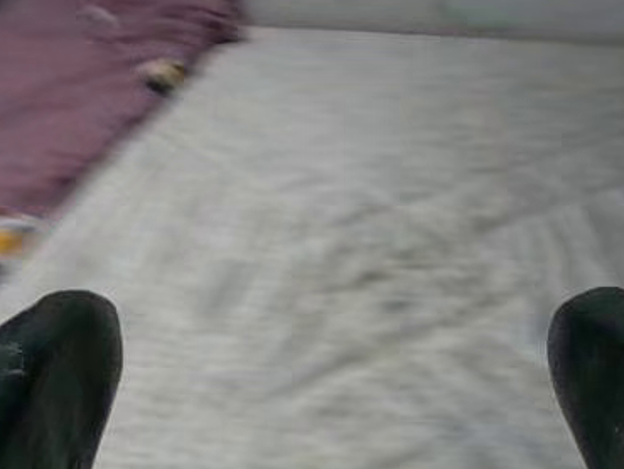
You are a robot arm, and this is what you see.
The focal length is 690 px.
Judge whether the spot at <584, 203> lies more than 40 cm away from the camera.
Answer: yes
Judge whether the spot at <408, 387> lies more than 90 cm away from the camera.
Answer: no
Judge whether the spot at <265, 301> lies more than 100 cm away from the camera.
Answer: no
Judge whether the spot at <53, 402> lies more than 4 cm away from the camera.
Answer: yes
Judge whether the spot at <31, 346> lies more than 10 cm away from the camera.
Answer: no
